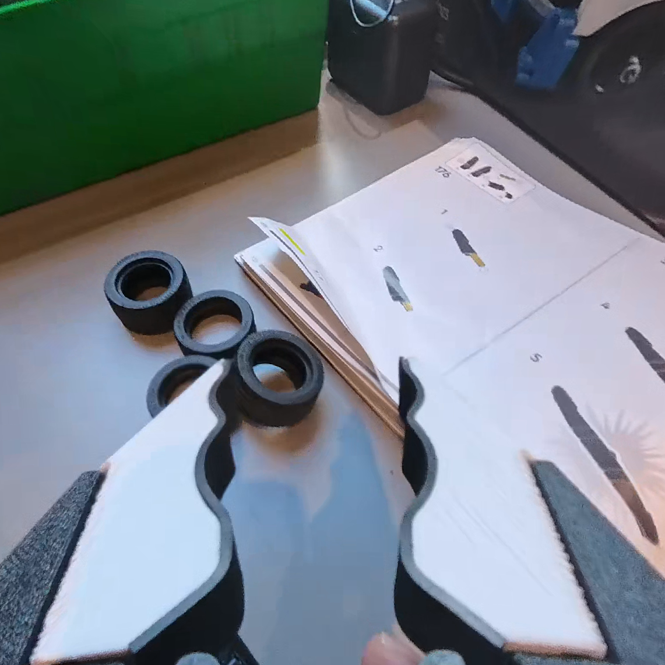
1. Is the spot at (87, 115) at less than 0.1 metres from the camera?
No.
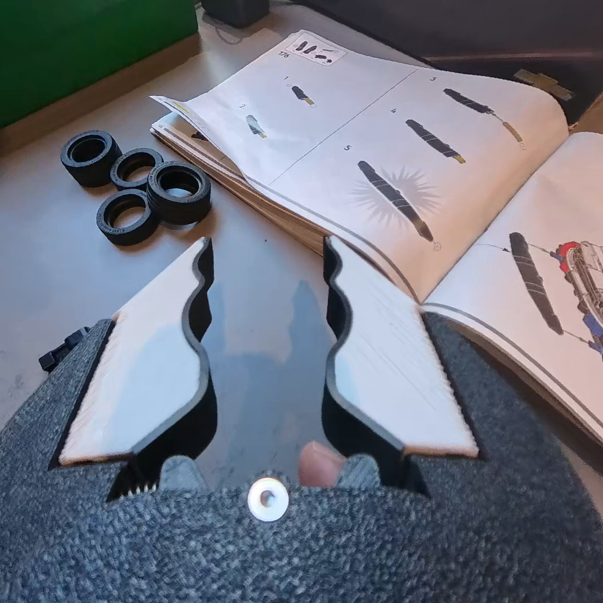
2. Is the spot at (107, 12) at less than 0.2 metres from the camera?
No.
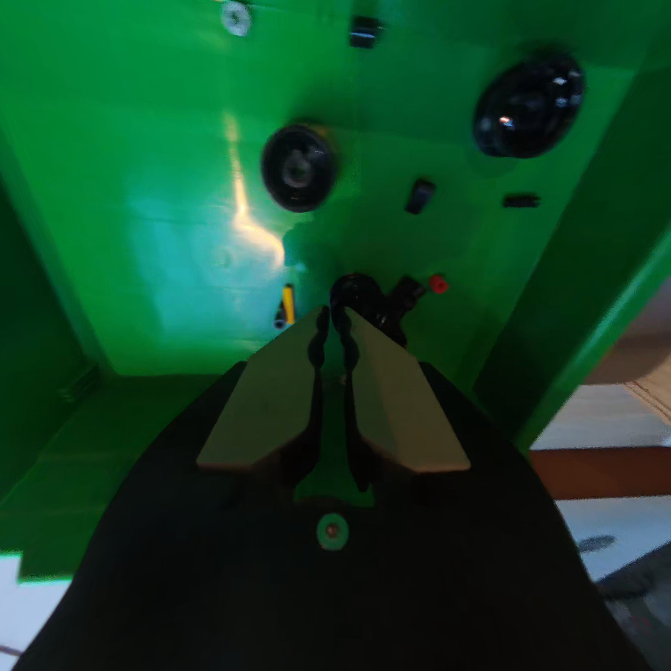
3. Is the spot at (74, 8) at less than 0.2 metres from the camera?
Yes.
